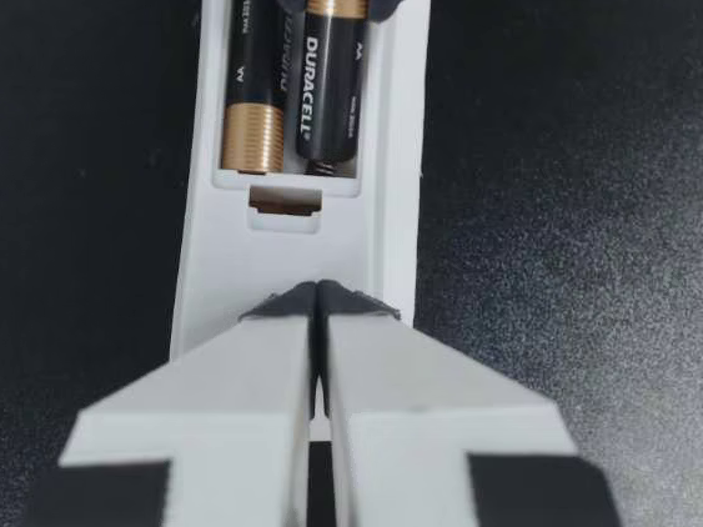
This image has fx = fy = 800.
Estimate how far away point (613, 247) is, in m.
0.195
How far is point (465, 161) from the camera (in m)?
0.198
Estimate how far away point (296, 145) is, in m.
0.167
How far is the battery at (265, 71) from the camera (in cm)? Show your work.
True size ~ 1.3 cm
Edges: (228, 69), (287, 73)
Size in the image = sqrt((287 - 228)**2 + (73 - 69)**2) = 59 px
Distance = focal length * true size / size in the image = 800 * 1.3 / 59 = 17.6 cm
